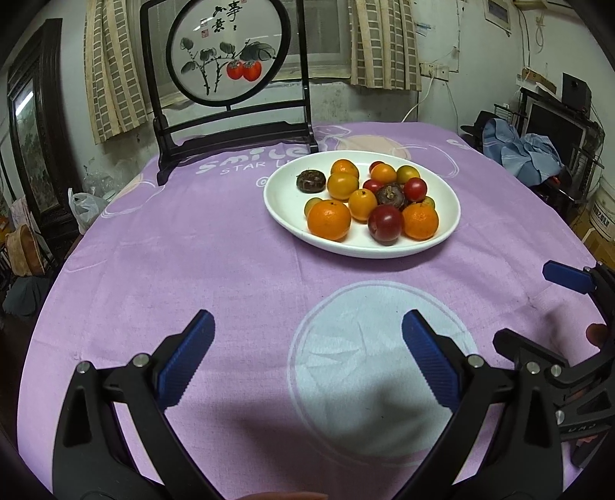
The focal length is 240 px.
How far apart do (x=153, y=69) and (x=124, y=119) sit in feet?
2.284

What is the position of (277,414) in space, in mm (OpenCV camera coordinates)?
(-21, 117, 131)

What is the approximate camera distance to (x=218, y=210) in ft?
1.054

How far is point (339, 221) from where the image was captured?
0.753ft

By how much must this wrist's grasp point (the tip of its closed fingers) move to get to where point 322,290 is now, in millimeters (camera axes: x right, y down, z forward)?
(14, 8, 81)

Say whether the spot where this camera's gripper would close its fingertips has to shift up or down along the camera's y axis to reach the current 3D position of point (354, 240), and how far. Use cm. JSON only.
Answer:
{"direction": "up", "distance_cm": 3.9}

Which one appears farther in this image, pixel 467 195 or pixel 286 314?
pixel 467 195

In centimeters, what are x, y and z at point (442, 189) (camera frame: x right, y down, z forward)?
(19.3, -7.8, 29.1)

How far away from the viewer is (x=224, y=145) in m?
0.480

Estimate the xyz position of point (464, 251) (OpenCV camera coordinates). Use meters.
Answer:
(0.184, 0.008, 0.232)

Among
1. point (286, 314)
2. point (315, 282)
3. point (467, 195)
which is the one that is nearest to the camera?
point (286, 314)

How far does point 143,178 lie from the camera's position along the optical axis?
443mm

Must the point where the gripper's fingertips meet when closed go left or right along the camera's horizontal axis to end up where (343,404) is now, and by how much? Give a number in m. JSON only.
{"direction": "right", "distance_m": 0.025}

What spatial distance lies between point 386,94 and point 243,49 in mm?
882

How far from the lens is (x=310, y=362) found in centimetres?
16.2

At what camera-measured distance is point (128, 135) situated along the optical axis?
0.893m

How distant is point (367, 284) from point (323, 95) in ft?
3.420

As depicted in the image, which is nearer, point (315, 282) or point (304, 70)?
point (315, 282)

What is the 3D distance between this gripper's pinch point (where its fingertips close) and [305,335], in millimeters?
63

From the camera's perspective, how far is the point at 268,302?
0.676ft

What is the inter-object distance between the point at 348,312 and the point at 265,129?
0.440 metres

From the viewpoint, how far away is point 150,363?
0.062m

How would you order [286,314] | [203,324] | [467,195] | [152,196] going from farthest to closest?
[152,196] → [467,195] → [286,314] → [203,324]

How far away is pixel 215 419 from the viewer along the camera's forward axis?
0.126m

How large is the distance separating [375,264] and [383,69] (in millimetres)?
903

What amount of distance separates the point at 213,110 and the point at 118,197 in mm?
752

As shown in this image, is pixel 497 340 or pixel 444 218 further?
pixel 444 218
